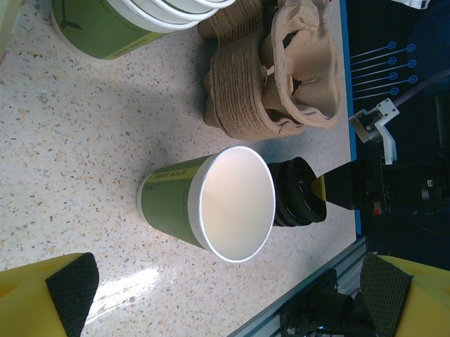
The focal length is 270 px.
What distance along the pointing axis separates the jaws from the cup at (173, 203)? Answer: 103 millimetres
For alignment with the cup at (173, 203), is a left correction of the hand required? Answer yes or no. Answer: yes
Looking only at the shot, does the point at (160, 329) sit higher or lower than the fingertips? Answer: lower
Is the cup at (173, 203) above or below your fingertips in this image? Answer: above
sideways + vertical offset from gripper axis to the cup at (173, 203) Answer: left by 42 millimetres; down by 45 millimetres
